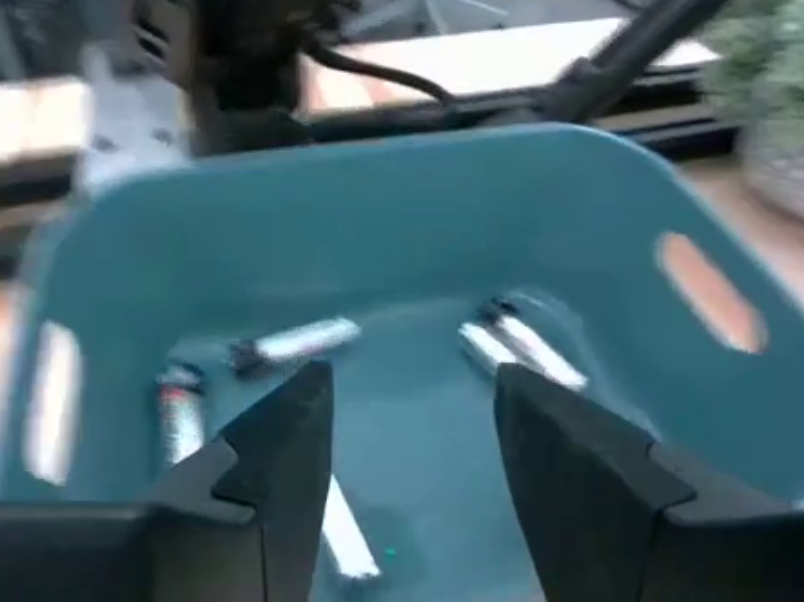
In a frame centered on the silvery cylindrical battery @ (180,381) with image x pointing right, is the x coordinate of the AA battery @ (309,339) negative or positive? positive
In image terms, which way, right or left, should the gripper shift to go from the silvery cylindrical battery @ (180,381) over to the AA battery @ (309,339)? right
